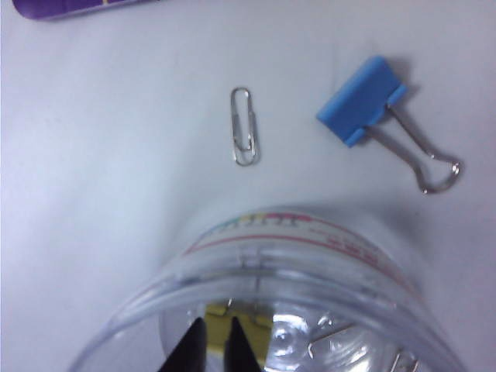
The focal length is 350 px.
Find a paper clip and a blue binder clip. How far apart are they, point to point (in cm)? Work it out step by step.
Paper clip: pixel (238, 149), depth ≈ 12.8 cm
Blue binder clip: pixel (370, 92), depth ≈ 11.1 cm
Gap across the image ≈ 4.5 cm
Depth gap = 12.8 - 11.1 = 1.7 cm
Distance = sqrt(gap across the image^2 + depth gap^2) = sqrt(4.5^2 + 1.7^2) = 4.8 cm
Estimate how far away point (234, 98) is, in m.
0.126
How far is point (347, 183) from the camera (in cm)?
12.4
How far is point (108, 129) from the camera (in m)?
0.135
